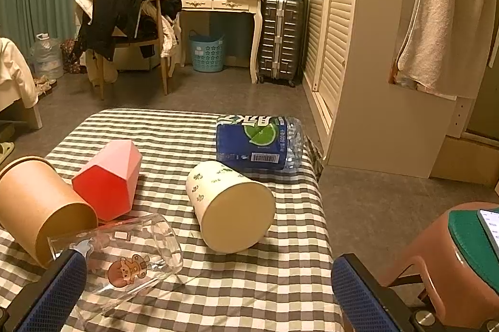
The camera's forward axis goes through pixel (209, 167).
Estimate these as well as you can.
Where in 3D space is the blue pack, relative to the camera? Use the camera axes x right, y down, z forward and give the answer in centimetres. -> (4.7, -3.2, 35.5)
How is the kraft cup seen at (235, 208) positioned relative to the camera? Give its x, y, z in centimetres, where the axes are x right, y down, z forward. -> (2.1, 3.4, 24.6)
